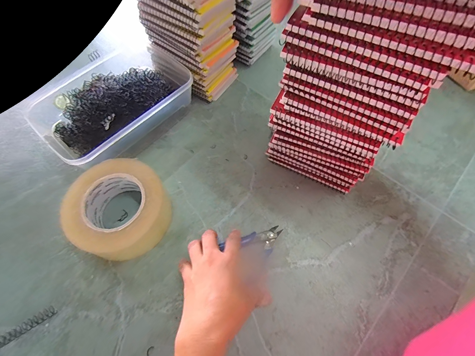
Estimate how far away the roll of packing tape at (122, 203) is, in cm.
35.2
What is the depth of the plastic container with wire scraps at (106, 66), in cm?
42.9
